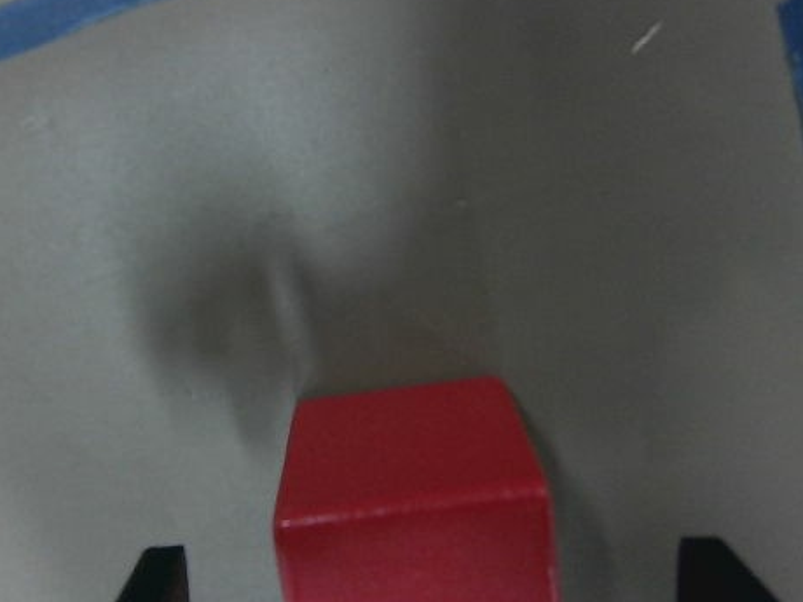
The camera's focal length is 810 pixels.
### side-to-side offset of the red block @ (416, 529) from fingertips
left 0.3 cm

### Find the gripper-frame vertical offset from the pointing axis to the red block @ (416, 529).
up 1.4 cm

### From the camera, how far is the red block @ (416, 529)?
14.3 cm

